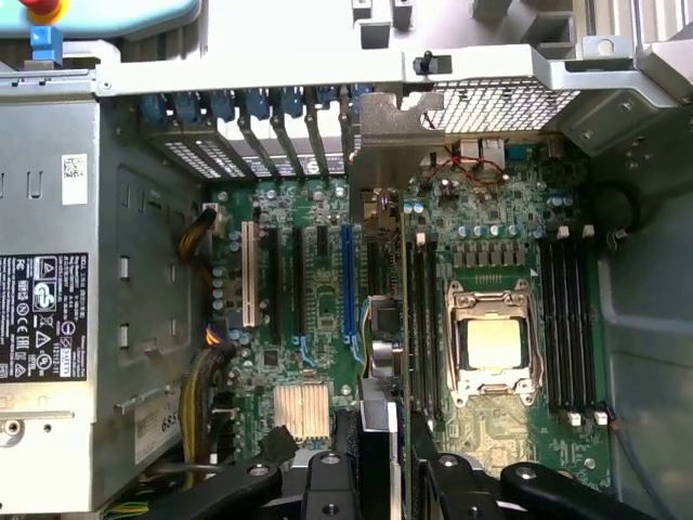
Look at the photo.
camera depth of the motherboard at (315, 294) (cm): 35.9
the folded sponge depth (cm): not found
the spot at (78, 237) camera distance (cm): 21.5
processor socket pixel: (493, 345)
